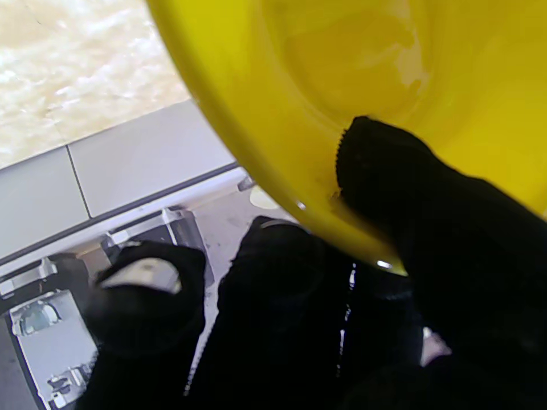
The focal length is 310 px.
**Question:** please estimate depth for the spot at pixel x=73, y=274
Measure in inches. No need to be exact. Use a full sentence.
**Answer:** The distance between the lens and the spot at pixel x=73, y=274 is 14 in.

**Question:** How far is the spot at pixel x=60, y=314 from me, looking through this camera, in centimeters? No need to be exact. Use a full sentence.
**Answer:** From the viewpoint of this photo, the spot at pixel x=60, y=314 is 36 cm away.

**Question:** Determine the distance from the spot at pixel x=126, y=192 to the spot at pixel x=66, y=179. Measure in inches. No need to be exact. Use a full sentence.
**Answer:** In the real scene, the spot at pixel x=126, y=192 and the spot at pixel x=66, y=179 are separated by 3 in, point to point.

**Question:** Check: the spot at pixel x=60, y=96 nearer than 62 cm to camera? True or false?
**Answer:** true

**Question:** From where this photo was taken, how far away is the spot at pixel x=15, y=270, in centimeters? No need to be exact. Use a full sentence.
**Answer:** The spot at pixel x=15, y=270 lies at roughly 36 cm from the camera.

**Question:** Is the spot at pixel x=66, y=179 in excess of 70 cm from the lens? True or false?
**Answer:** false

